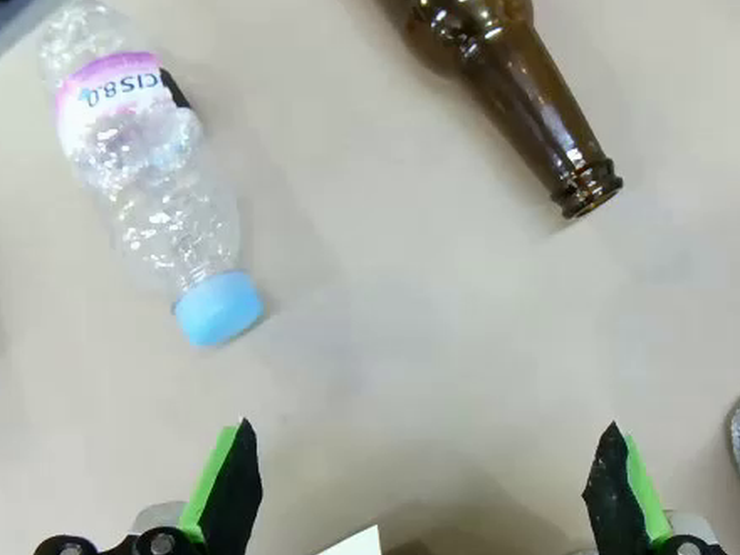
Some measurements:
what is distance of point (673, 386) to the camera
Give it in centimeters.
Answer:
21.2 cm.
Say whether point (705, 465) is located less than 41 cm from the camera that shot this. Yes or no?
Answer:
Yes.
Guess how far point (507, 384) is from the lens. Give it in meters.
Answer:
0.224 m.
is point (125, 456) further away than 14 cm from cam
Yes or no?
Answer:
Yes.
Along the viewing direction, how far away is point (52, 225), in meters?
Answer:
0.275 m.
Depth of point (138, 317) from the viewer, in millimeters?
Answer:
258 mm.
